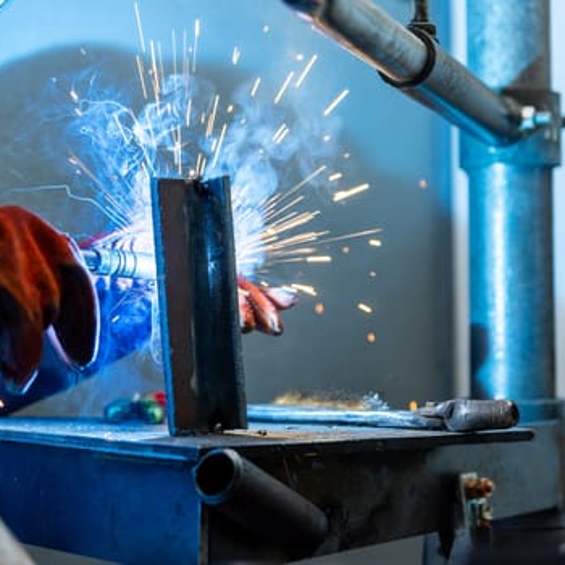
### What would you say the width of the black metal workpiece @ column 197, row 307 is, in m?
0.060 m

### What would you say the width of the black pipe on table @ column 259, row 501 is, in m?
0.041 m

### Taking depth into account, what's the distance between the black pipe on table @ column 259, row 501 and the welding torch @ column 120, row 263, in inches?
14.9 in

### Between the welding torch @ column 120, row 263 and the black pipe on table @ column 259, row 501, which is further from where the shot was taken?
The welding torch

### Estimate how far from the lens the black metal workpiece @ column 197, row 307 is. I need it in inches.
49.8 in

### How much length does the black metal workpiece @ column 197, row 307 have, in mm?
202 mm

